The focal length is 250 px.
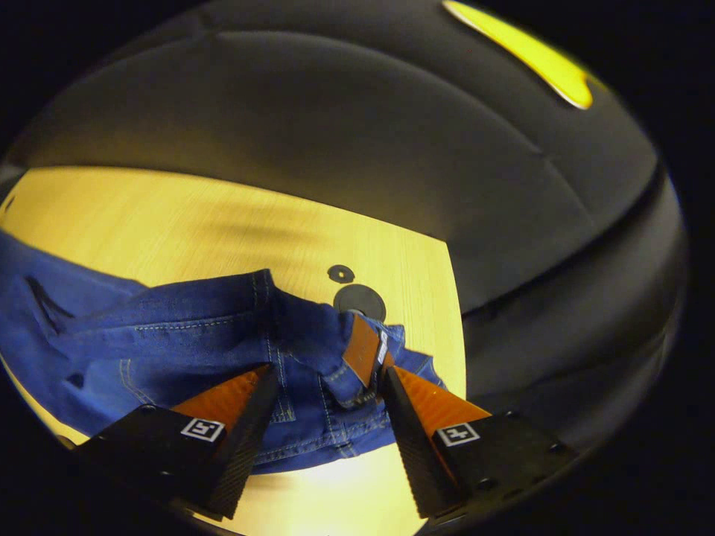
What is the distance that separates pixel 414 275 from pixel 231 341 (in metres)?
0.252

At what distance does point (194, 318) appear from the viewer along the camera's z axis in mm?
155

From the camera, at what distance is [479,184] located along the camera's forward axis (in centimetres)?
26.3

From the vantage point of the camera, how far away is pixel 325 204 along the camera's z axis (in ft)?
1.102

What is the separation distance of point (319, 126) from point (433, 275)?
0.273 meters

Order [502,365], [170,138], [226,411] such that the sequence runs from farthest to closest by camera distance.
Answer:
[502,365] > [170,138] > [226,411]

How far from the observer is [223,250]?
0.240 metres

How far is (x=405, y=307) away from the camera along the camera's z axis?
0.290m

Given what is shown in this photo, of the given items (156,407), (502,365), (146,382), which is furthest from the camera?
(502,365)

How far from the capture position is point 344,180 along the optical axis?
0.286m

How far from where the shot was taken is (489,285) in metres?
0.457

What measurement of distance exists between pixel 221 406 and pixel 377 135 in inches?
11.04

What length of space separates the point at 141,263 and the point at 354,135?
28.6cm

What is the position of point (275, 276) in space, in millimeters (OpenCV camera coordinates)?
(-87, 10, 245)

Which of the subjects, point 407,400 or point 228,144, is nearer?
point 407,400

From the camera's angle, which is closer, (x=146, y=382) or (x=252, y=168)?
(x=146, y=382)

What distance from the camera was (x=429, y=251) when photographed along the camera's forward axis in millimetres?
373

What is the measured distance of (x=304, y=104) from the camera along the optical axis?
176 mm

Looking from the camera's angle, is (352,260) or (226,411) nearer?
(226,411)

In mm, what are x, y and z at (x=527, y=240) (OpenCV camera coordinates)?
(313, -59, 352)

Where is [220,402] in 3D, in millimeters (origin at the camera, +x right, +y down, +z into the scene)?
(-63, 72, 81)

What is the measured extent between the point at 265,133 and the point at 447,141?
198 mm

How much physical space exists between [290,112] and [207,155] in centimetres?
13.7
